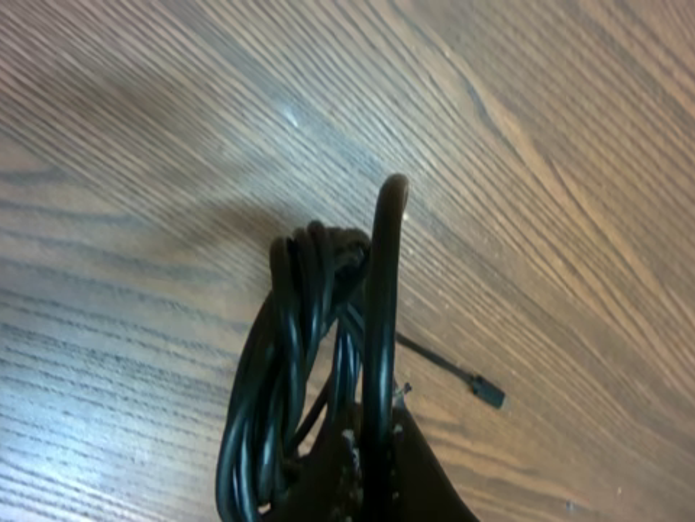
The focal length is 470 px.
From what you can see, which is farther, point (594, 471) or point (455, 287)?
point (594, 471)

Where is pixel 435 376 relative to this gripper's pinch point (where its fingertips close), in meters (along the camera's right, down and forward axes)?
(0.047, 0.035, 0.184)

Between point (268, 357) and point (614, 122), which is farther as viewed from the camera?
point (614, 122)

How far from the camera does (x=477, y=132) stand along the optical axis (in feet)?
0.841

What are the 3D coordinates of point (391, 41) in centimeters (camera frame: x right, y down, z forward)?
(2.2, -11.0, 23.4)

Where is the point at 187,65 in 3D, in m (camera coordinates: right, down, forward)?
(-0.070, -0.086, 0.212)

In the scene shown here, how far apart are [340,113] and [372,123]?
1.7cm

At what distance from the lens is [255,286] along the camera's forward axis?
239mm

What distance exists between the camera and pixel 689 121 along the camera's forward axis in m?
0.298

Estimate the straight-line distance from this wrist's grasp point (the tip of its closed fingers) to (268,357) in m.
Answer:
0.046

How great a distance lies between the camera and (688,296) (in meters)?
0.329

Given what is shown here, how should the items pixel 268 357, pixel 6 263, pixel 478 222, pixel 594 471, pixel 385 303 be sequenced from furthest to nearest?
1. pixel 594 471
2. pixel 478 222
3. pixel 6 263
4. pixel 268 357
5. pixel 385 303

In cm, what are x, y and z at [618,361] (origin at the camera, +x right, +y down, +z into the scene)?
(19.4, 7.2, 32.1)

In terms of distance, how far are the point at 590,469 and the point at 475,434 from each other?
11.3 cm

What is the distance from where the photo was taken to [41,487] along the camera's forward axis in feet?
0.752

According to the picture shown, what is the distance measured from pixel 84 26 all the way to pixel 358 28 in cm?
11.8

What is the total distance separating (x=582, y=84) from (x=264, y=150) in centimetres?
19.2

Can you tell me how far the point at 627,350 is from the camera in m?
0.321

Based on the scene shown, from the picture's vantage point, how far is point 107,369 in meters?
0.227

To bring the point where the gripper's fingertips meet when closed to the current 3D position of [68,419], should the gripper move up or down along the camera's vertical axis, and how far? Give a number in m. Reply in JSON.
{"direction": "down", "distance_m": 0.040}

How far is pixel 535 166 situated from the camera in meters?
0.271

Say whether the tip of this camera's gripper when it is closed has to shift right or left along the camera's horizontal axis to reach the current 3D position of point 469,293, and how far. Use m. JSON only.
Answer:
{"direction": "right", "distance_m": 0.067}

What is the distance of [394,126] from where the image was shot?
0.797ft

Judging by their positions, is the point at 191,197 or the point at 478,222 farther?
the point at 478,222

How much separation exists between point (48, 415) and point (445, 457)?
217 mm

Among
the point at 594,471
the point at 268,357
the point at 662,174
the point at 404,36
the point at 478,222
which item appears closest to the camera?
the point at 268,357

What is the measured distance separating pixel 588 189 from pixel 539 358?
0.113 metres
